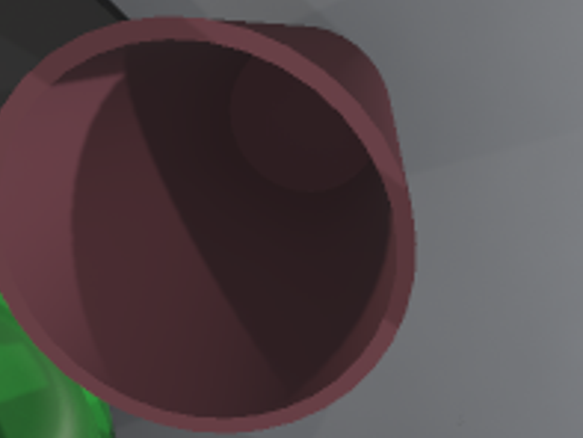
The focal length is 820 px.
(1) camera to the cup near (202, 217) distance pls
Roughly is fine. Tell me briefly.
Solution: Around 8 inches.
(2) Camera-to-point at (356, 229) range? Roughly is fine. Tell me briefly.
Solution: It's about 8 inches away.
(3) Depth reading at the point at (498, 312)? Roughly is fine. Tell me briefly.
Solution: Approximately 10 inches.
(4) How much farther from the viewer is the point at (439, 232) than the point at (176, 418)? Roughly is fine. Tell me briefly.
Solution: The point at (439, 232) sits 4 inches further back.
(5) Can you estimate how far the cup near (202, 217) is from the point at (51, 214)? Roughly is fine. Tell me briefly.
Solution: 2 inches or so.
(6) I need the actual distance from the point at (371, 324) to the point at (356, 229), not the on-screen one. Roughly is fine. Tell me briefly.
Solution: That's roughly 2 inches.
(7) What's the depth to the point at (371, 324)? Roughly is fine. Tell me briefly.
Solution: Close to 5 inches.
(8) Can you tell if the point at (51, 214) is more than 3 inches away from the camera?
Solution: Yep.
